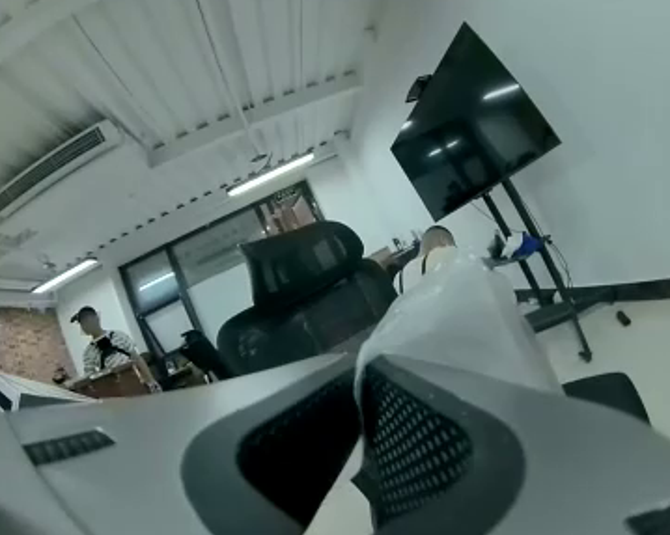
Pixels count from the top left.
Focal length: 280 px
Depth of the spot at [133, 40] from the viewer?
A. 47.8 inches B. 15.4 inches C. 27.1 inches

A

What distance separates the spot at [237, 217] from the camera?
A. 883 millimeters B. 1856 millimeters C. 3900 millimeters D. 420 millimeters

C

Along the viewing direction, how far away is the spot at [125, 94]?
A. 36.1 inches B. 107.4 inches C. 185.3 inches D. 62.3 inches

D

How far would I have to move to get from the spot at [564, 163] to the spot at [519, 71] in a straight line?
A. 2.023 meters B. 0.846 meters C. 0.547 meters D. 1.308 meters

C

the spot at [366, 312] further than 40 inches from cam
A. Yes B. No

B

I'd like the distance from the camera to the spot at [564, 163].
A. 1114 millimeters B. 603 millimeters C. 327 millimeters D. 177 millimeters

A

